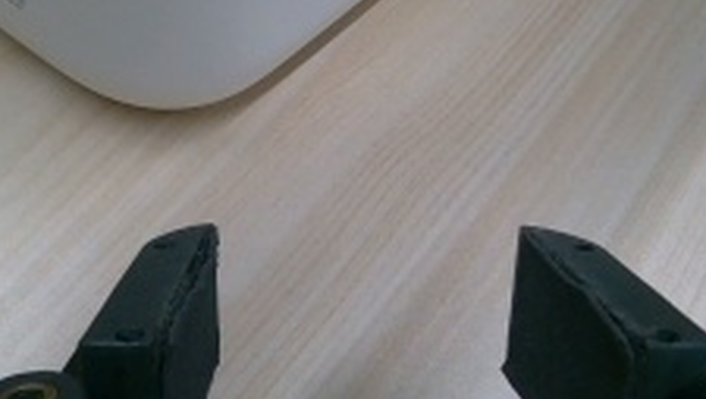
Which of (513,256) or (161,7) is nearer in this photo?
(161,7)

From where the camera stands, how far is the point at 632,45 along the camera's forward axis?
0.201 meters

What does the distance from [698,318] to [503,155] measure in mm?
57

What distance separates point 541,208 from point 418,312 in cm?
4.3

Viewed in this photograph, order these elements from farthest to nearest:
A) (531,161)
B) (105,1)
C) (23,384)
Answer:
1. (531,161)
2. (105,1)
3. (23,384)

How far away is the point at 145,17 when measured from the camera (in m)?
0.126

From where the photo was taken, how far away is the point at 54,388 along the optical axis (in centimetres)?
6.9

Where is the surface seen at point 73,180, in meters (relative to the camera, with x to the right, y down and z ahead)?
(-0.062, -0.004, 0.147)

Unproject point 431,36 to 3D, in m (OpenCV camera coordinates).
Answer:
(0.021, -0.044, 0.190)

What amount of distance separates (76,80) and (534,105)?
0.371 ft

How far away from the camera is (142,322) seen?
74 mm

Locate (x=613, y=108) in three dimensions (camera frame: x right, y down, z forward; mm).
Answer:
(68, -24, 186)

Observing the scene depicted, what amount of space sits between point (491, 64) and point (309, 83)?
0.166 feet

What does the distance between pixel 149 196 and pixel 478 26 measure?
0.104 metres

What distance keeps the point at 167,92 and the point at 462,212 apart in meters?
0.071

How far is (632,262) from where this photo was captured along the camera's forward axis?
0.160 m

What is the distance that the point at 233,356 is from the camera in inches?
5.16

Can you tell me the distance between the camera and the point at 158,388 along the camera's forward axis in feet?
0.233

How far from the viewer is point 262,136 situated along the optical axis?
0.161 meters

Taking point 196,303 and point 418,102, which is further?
point 418,102

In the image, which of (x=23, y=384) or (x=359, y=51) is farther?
(x=359, y=51)

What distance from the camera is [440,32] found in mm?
191

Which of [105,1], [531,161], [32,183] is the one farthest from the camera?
[531,161]
